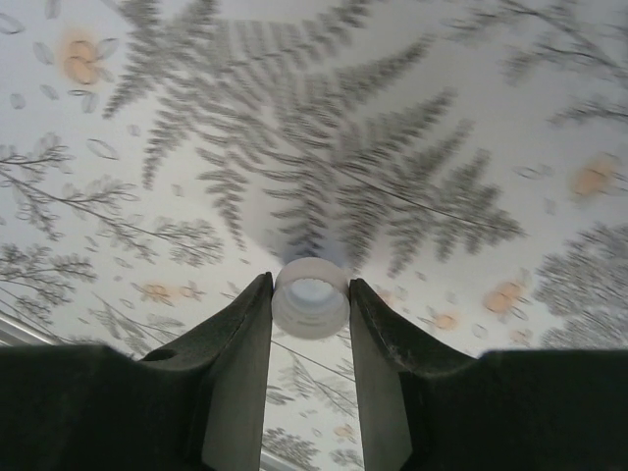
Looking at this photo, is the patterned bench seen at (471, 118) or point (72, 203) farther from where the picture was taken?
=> Point (72, 203)
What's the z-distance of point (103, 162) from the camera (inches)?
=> About 5.6 in
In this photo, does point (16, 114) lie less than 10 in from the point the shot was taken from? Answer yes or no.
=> Yes
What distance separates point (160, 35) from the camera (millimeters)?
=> About 120 mm
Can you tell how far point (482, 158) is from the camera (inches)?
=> About 5.4 in
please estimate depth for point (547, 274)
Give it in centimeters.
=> About 16.0 cm
